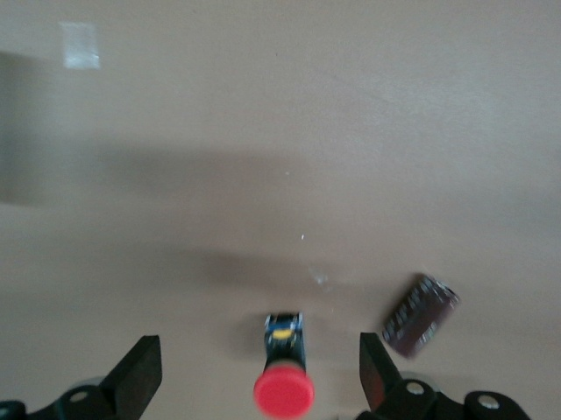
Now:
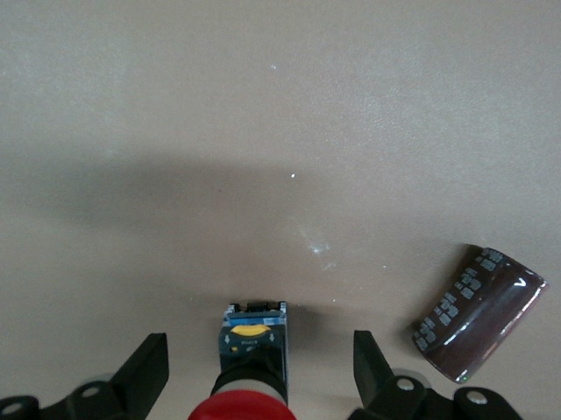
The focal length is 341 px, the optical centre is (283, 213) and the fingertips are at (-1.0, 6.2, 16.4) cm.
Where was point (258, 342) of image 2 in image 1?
[287, 341]
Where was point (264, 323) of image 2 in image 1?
[290, 328]
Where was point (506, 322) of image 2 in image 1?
[436, 324]
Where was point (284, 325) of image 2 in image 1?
[302, 329]
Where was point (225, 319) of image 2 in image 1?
[266, 326]
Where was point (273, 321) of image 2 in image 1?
[295, 326]
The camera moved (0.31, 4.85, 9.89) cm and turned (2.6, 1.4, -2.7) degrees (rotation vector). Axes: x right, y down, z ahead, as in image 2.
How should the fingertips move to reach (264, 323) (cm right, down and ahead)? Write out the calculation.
Same point in image 1: (290, 328)
Lens distortion: small
Without the rotation = (290, 328) rotated by (-2.6, -1.4, 2.7) degrees = (276, 346)
Parallax in y = 346 - 323 = 23 px
Pixels from centre = 346 - 213 = 133 px
Depth = (focal length * move down - pixels from centre * move ahead) / parallax = (341 * 4.85 - 133 * 9.89) / 23 = (1653.85 - 1315.37) / 23 = 338.48 / 23 = 14.7 cm
Right of the camera = (x - centre x) * depth / focal length = (264 - 283) * 14.7 / 341 = -0.8 cm
Down from the camera = (y - centre y) * depth / focal length = (323 - 213) * 14.7 / 341 = 4.7 cm
From the fingertips = (right, down, depth) - fingertips = (-0.8, 4.7, 14.7) - (-1.0, 6.2, 16.4) = (0.2, -1.5, -1.7) cm
Would the fingertips close on that exact spot? maybe
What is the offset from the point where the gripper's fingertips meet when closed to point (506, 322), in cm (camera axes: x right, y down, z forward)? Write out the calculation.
Same point in image 1: (436, 324)
Lens distortion: small
Without the rotation = (436, 324) rotated by (-2.6, -1.4, 2.7) degrees = (423, 347)
Parallax in x = 423 - 506 = -83 px
Pixels from centre = 423 - 283 = 140 px
Depth = (focal length * move right - pixels from centre * move ahead) / parallax = (341 * 0.31 - 140 * 9.89) / (-83) = (105.71 - 1384.6) / (-83) = -1278.89 / (-83) = 15.4 cm
Right of the camera = (x - centre x) * depth / focal length = (506 - 283) * 15.4 / 341 = 10.1 cm
Down from the camera = (y - centre y) * depth / focal length = (322 - 213) * 15.4 / 341 = 4.9 cm
From the fingertips = (right, down, depth) - fingertips = (10.1, 4.9, 15.4) - (-1.0, 6.2, 16.4) = (11.1, -1.3, -1.0) cm
Would the fingertips close on that exact spot? no
